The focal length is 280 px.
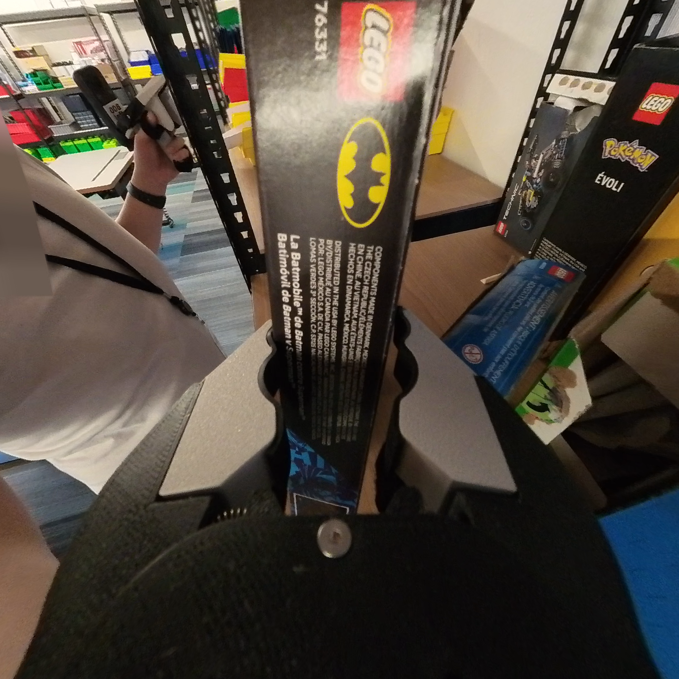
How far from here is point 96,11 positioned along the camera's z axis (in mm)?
3570

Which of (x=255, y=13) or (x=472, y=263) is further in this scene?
(x=472, y=263)

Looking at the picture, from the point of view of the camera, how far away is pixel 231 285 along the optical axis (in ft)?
8.14

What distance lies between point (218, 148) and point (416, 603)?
45.0cm

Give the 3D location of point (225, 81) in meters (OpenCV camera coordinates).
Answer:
(-0.428, -0.963, 1.065)

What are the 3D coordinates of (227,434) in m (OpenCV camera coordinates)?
(-0.029, 0.024, 0.073)

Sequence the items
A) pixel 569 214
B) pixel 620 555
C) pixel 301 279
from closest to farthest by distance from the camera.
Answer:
pixel 301 279
pixel 620 555
pixel 569 214

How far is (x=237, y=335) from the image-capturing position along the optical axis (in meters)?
2.07

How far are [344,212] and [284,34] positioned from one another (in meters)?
0.04

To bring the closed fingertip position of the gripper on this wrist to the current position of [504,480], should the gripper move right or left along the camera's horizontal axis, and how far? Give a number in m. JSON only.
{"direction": "right", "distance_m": 0.038}

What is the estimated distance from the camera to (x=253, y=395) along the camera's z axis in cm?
8.5

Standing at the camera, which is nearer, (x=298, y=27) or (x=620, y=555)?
(x=298, y=27)

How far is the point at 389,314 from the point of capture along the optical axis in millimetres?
95

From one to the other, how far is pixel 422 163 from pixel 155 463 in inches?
3.82

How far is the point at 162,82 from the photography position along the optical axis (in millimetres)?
457

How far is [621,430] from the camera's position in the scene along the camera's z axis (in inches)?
8.43

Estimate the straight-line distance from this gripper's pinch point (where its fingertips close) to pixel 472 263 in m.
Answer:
0.41

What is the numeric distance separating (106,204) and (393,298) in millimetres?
5085

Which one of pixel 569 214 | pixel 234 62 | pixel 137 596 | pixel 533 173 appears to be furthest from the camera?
pixel 234 62

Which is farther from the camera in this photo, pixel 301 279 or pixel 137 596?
pixel 301 279

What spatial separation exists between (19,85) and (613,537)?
259.84 inches

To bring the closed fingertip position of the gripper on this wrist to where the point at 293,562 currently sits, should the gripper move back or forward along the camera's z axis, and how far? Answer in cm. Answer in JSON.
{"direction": "back", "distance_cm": 10.6}

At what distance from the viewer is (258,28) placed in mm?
62

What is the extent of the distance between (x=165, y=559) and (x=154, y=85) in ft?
2.17

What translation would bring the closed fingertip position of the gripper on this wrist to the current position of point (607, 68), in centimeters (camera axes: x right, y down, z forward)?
(39.0, -38.0, 26.0)

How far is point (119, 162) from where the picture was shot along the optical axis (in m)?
2.49

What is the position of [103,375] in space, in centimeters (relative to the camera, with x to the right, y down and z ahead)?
(-31.7, 4.8, 38.1)
